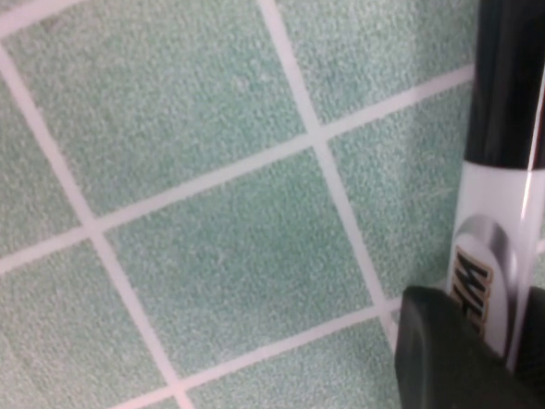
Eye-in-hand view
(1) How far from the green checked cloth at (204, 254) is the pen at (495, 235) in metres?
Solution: roughly 0.052 m
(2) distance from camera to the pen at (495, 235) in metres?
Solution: roughly 0.095 m
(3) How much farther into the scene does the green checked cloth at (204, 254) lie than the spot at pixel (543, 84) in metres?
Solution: roughly 0.020 m
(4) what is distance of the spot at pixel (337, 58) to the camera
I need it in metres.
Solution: roughly 0.100 m
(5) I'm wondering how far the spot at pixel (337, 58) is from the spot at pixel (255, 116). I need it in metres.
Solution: roughly 0.017 m
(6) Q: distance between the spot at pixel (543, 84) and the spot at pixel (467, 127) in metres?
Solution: roughly 0.014 m
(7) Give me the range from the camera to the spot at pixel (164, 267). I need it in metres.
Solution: roughly 0.108 m
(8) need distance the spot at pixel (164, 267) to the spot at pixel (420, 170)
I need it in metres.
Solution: roughly 0.052 m
